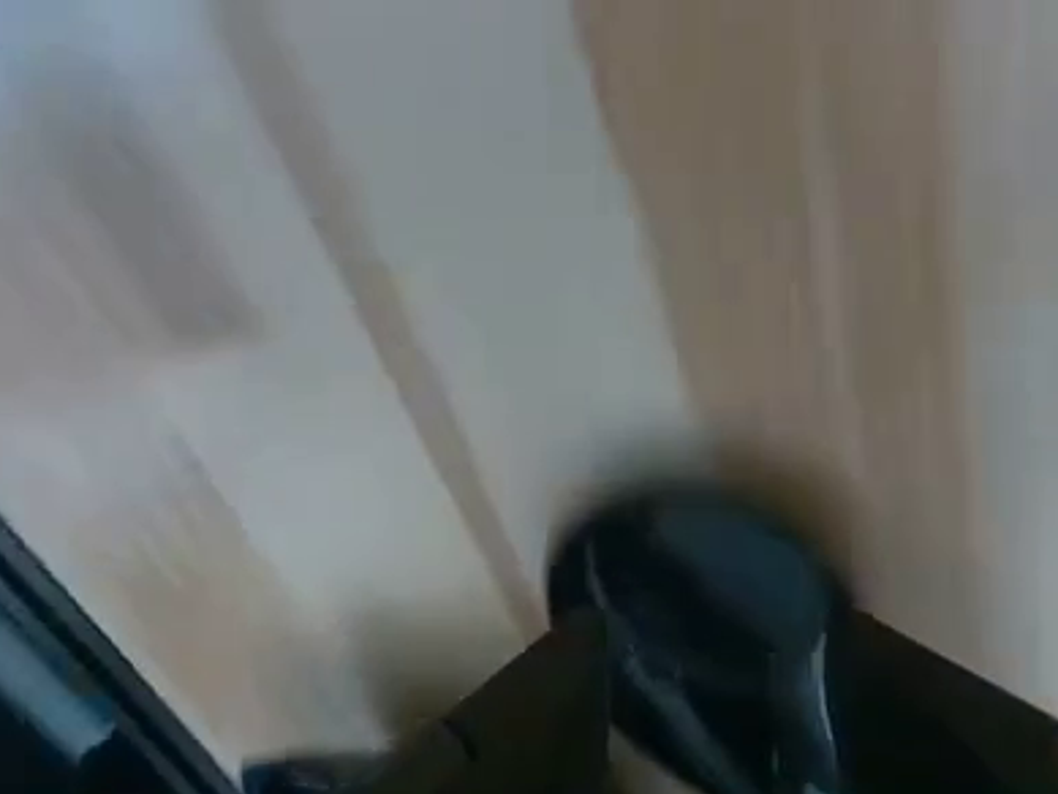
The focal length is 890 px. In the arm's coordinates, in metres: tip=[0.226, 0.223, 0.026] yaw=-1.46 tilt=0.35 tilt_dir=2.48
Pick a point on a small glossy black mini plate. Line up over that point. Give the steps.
Small glossy black mini plate: at (700, 648)
Going straight down, the gripper lands at: (741, 547)
Gap right in the picture ≈ -0.004 m
Gap up in the picture ≈ -0.015 m
Picture right, in the arm's axes = (cos(yaw), sin(yaw)) = (cos(-1.46), sin(-1.46)) = (0.111, -0.994)
Picture up, in the arm's axes = (-sin(yaw), cos(yaw)) = (0.994, 0.111)
Move = gap right × picture right + gap up × picture up = -0.004 × (0.111, -0.994) + (-0.015) × (0.994, 0.111) = (-0.015, 0.002) m
Goal = tip + move = (0.226, 0.223) + (-0.015, 0.002) = (0.211, 0.225) m
Distance to move = √((-0.015)² + 0.002²) = 0.015 m
Lined up already (within 0.02 m)? 0.015 < 0.02, so yes
